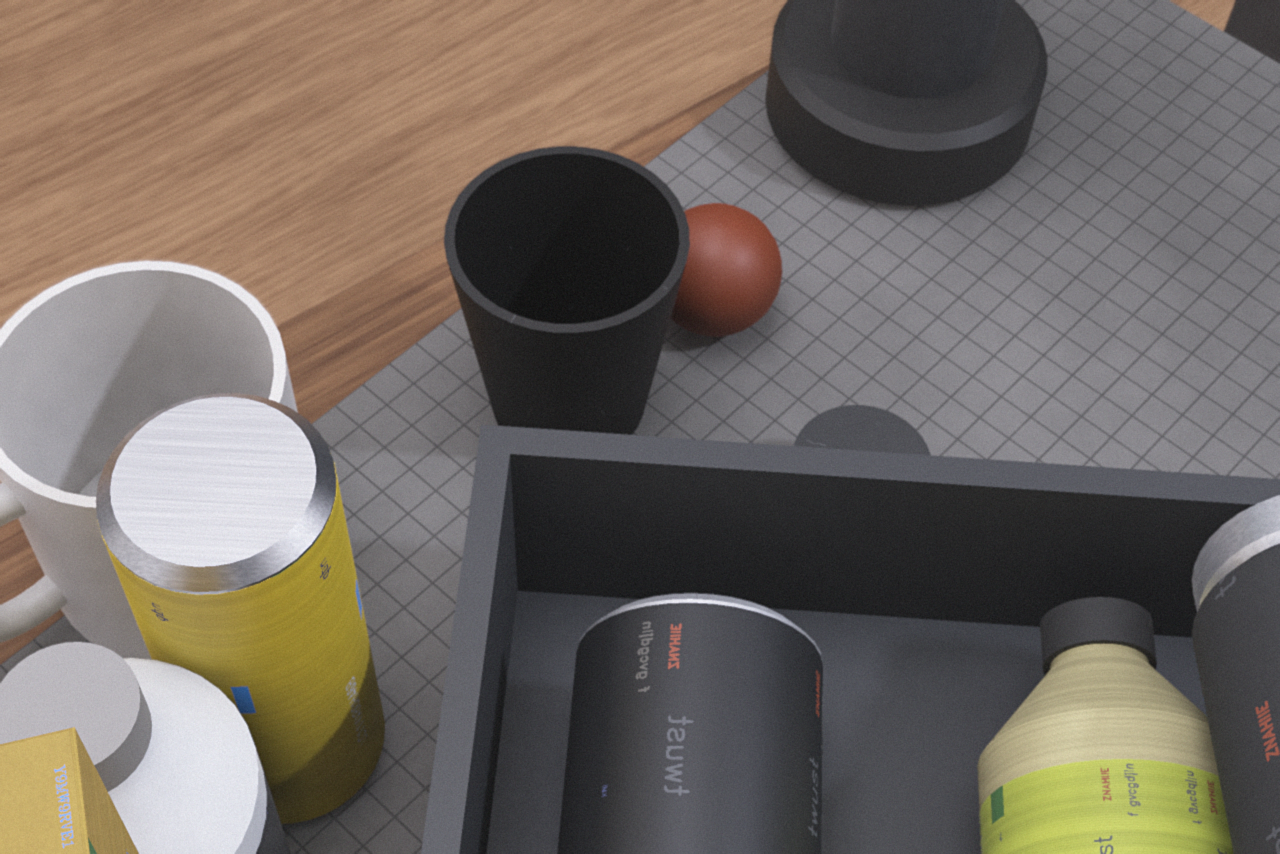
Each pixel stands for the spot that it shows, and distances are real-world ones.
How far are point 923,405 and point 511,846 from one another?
0.197 m

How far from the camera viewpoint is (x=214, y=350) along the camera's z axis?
533 millimetres

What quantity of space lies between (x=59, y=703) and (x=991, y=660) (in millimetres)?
272

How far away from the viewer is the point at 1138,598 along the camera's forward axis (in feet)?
1.721

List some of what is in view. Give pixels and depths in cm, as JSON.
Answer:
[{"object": "bottle", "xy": [1102, 749], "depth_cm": 44.8}, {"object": "can", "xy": [251, 584], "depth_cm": 39.8}]

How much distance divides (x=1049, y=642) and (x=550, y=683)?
0.460 ft

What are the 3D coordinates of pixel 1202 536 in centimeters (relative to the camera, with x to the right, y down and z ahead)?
(15.1, 2.9, 49.6)

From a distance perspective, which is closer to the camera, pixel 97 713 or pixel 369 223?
pixel 97 713

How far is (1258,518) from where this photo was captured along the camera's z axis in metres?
0.451

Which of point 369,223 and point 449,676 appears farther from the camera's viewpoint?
point 369,223

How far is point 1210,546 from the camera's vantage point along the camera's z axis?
46.2 centimetres

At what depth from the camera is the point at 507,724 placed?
0.519 m

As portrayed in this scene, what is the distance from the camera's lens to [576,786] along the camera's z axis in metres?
0.457

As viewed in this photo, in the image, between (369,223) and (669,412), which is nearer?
(669,412)

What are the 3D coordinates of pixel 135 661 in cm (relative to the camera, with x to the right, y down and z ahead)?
(-11.6, 5.4, 42.3)

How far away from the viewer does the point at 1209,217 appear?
64.0 centimetres

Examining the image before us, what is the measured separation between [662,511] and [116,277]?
0.163 meters

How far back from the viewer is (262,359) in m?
0.517
